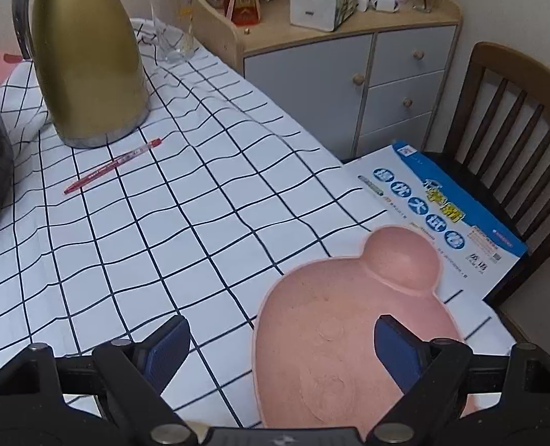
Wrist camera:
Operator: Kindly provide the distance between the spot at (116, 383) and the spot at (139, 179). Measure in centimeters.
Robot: 36.3 centimeters.
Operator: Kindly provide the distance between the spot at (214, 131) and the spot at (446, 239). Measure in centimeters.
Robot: 52.4 centimeters.
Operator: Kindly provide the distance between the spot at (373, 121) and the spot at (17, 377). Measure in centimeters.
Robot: 89.1 centimeters.
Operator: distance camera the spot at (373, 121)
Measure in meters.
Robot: 0.865 meters.
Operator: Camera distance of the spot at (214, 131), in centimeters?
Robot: 45.6 centimeters.
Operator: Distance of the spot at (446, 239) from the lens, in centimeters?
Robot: 72.5 centimeters.
